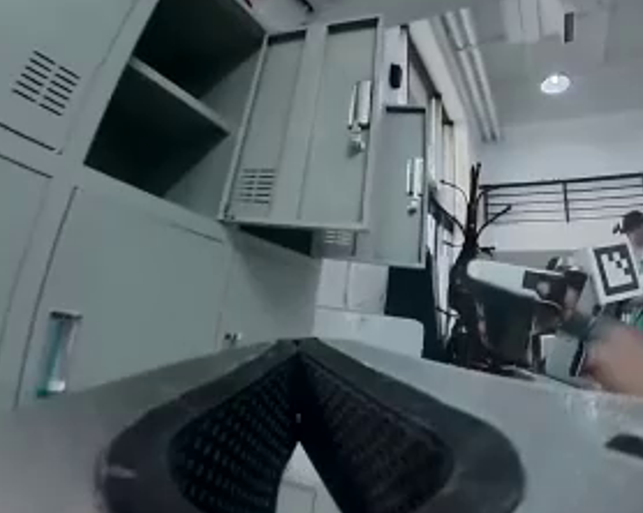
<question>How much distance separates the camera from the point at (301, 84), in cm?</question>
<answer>57.9 cm</answer>
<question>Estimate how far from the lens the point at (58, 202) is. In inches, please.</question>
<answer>13.8 in</answer>
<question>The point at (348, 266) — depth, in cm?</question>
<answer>108.0 cm</answer>
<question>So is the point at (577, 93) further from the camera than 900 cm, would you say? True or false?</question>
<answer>false</answer>
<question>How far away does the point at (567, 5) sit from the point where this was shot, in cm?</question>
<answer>329.9 cm</answer>
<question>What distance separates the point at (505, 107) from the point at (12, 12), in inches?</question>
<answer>272.3 in</answer>
